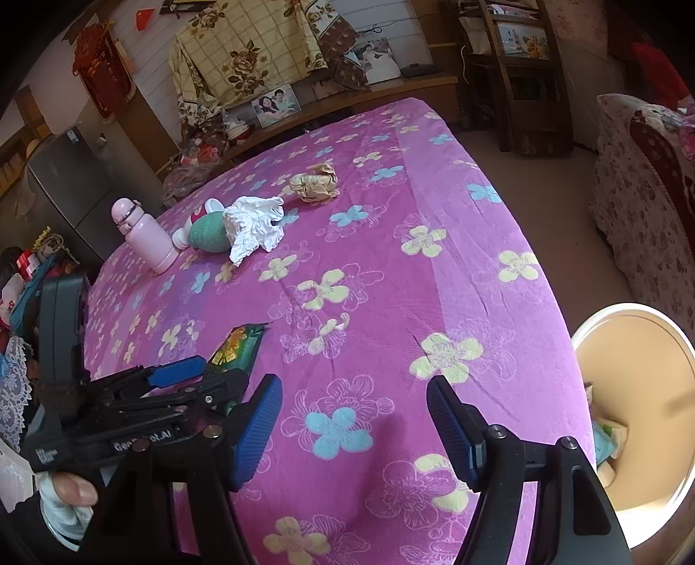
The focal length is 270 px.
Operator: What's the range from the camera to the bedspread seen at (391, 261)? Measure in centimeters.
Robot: Approx. 21.4 centimeters
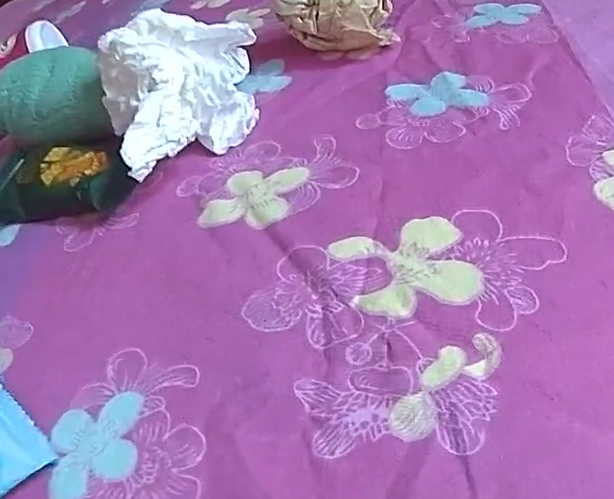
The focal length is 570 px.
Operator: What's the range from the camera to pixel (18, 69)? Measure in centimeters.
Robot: Approx. 28.0 centimeters
